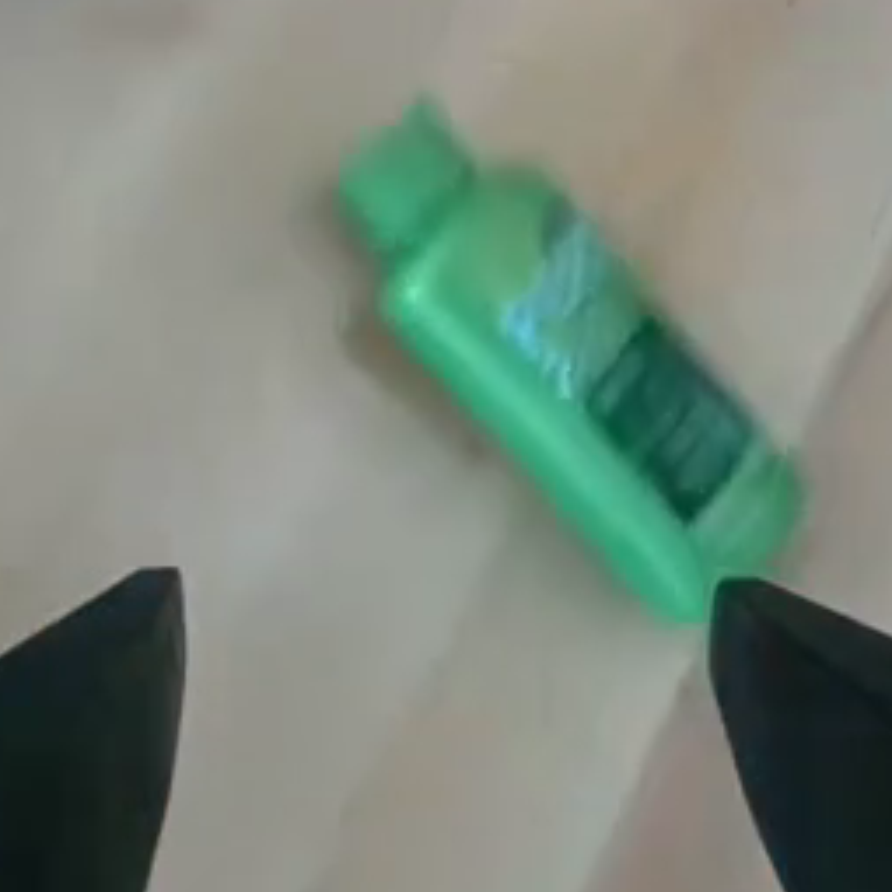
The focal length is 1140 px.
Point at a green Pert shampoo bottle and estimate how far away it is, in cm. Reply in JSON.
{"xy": [515, 306], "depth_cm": 18.4}
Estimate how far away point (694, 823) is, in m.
0.211
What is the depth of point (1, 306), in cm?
18.1
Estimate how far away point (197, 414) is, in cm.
18.9
